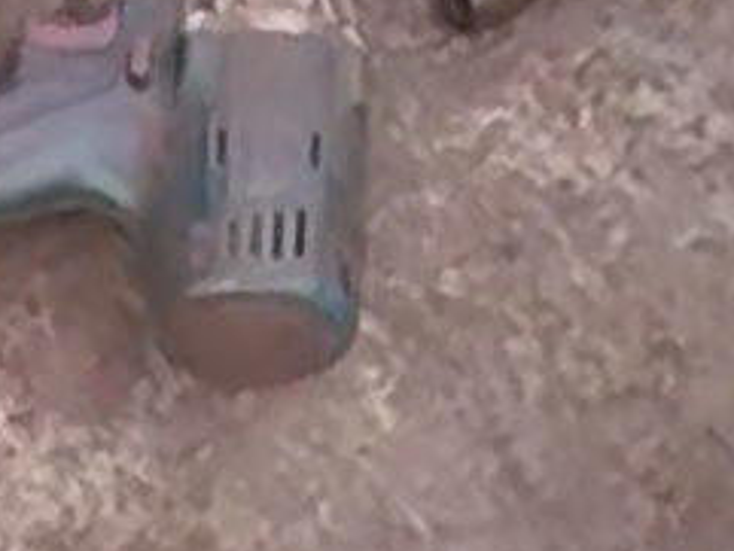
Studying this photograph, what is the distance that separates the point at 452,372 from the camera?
53.7 centimetres

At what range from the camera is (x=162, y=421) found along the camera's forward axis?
0.523 metres

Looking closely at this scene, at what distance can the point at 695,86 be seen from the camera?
596 millimetres

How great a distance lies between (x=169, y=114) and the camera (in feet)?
1.677

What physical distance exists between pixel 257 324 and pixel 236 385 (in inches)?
1.27

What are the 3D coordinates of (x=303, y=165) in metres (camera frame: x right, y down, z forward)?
(-0.016, -0.028, 0.495)

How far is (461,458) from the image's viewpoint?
20.62 inches

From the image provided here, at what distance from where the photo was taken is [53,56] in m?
0.523

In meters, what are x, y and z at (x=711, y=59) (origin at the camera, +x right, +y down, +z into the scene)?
(0.102, -0.065, 0.601)

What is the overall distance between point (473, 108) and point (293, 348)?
125 millimetres

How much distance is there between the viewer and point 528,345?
54.1 cm

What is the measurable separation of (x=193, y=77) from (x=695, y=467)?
0.555ft

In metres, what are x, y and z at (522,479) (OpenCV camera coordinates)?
(0.041, 0.054, 0.522)

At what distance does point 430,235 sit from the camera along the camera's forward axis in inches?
22.03

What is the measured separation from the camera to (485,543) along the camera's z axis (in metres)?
0.513

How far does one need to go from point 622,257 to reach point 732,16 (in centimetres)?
9.9
